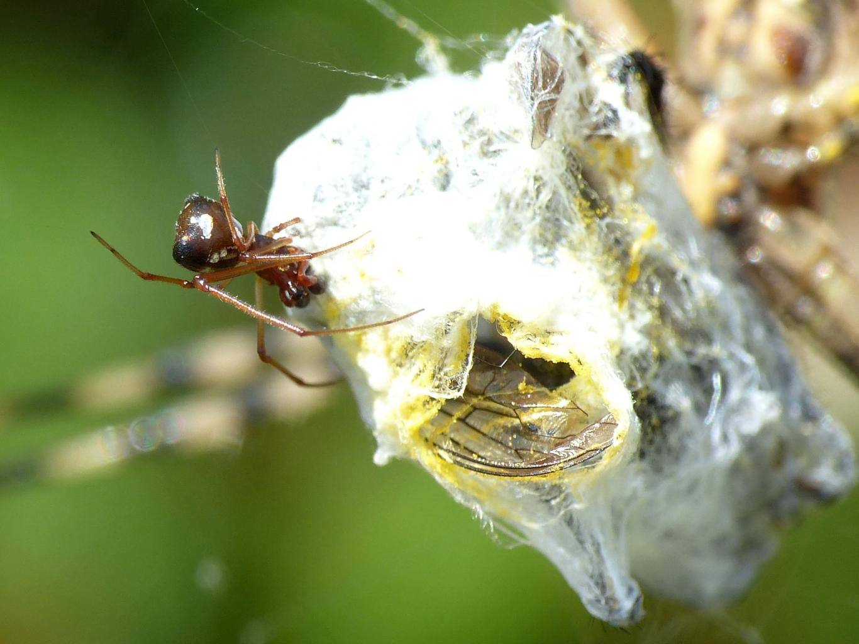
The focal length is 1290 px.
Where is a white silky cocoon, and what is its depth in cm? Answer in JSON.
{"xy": [572, 297], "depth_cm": 2.8}
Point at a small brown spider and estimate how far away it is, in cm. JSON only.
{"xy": [244, 256], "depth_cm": 3.0}
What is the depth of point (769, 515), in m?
0.038
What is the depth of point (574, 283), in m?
0.028
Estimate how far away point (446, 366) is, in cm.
2.7
